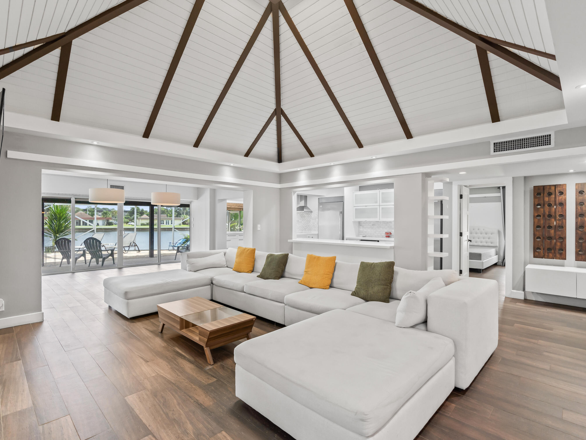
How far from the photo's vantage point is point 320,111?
18.1 ft

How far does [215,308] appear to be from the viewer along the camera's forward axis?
3673 mm

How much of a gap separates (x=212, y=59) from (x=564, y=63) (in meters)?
3.86

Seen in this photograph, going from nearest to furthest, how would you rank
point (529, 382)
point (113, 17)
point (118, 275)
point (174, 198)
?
1. point (529, 382)
2. point (113, 17)
3. point (174, 198)
4. point (118, 275)

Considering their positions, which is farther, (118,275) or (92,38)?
(118,275)

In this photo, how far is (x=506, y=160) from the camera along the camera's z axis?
4467 mm

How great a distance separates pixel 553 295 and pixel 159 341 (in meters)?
5.92

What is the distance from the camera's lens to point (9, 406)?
225 centimetres

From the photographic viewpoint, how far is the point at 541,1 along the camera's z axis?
1913 mm

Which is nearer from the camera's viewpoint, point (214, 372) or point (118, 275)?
point (214, 372)

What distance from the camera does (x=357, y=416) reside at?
1550 millimetres

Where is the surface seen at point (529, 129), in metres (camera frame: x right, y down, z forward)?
(2.95, -1.12, 4.07)

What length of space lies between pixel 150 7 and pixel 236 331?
3627mm

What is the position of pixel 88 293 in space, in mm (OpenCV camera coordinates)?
(-3675, 1317, 5622)

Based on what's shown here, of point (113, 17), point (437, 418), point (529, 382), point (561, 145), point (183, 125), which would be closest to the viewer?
point (437, 418)

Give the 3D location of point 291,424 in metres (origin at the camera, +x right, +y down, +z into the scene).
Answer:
(-0.01, 1.21, 1.88)

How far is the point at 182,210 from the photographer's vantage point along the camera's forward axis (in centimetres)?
1028

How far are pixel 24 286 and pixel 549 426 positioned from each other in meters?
5.52

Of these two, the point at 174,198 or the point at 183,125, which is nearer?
the point at 183,125

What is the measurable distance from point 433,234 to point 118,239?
7939 millimetres

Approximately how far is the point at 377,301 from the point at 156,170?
4176 mm

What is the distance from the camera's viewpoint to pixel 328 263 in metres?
4.17

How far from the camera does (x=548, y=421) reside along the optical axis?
2181 millimetres
